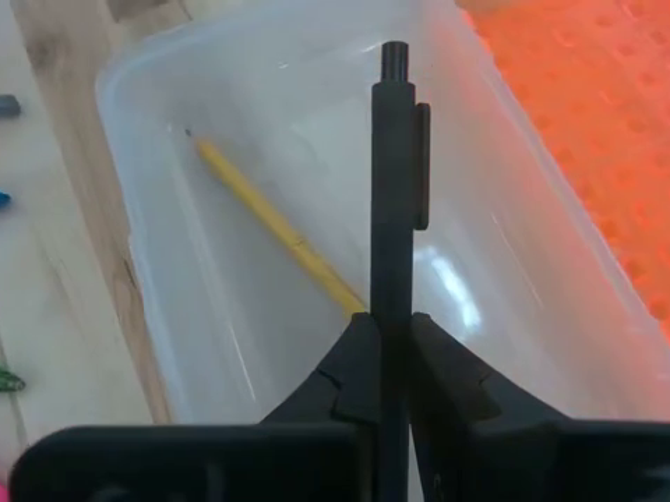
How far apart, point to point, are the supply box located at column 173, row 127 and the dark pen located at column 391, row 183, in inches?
5.1in or so.
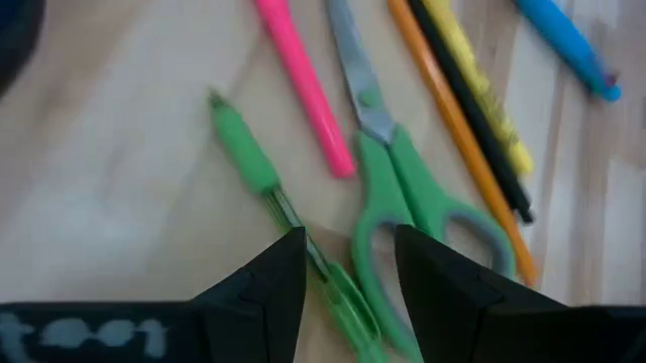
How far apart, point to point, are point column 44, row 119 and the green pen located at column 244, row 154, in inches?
2.7in or so.
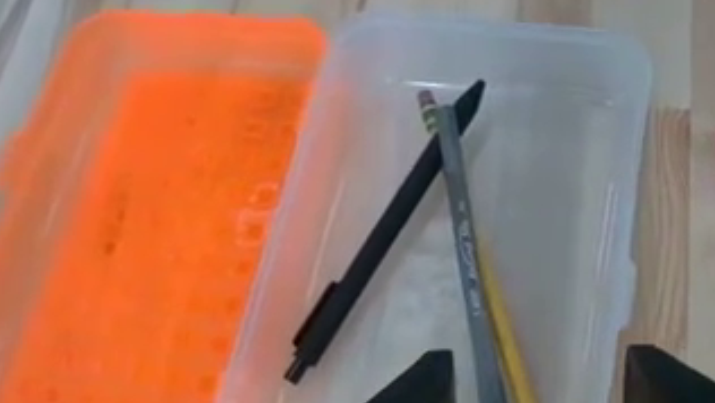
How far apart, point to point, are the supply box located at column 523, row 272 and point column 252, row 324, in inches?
4.1in or so.
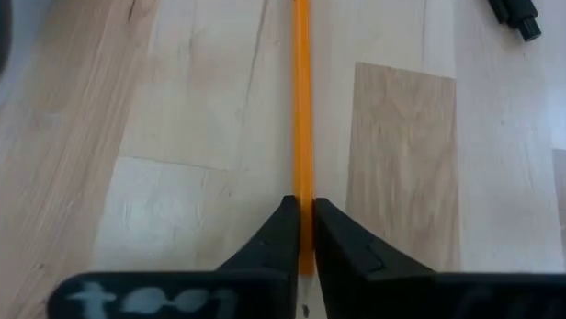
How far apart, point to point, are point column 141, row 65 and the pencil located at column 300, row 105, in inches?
2.1in or so.
